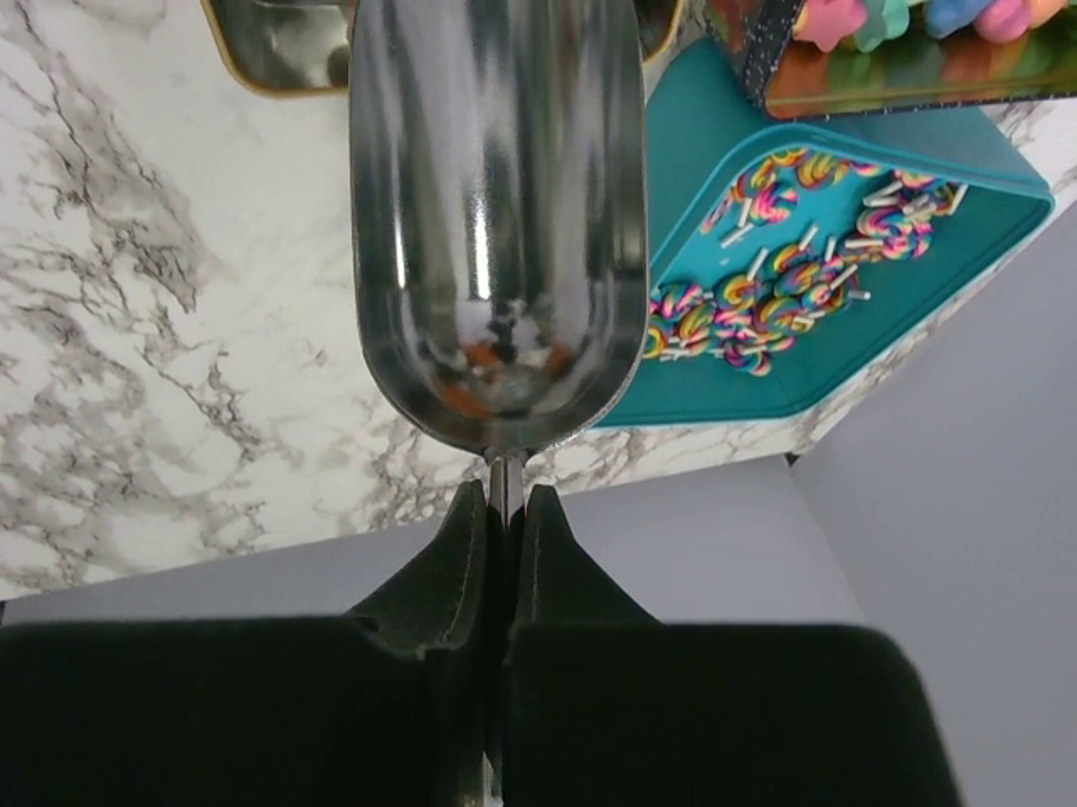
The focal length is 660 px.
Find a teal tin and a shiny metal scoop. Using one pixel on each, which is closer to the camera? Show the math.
Teal tin: at (709, 135), depth ≈ 22.5 cm
Shiny metal scoop: at (498, 217), depth ≈ 11.0 cm
Compare the depths: 11.0 < 22.5
Closer: shiny metal scoop
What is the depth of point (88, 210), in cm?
23.0
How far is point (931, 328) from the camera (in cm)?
50.5
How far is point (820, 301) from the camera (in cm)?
38.7
